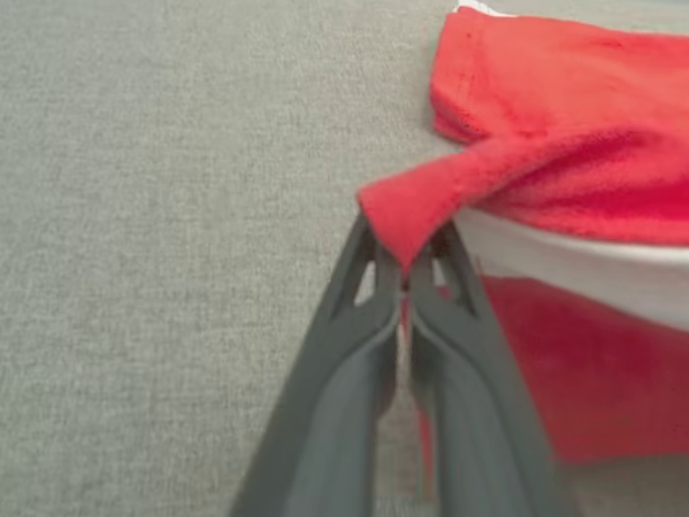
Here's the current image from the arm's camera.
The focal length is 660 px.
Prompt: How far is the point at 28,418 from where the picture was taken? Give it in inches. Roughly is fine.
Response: About 7 inches from the camera.

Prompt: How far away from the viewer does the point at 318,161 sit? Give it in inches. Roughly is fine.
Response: Its depth is about 10 inches.

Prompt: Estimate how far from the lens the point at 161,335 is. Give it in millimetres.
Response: The depth is 199 millimetres.

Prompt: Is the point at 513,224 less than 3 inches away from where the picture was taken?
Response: No.

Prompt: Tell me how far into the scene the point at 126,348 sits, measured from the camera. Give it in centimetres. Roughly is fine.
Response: Roughly 20 centimetres.

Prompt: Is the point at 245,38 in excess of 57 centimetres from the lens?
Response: No.

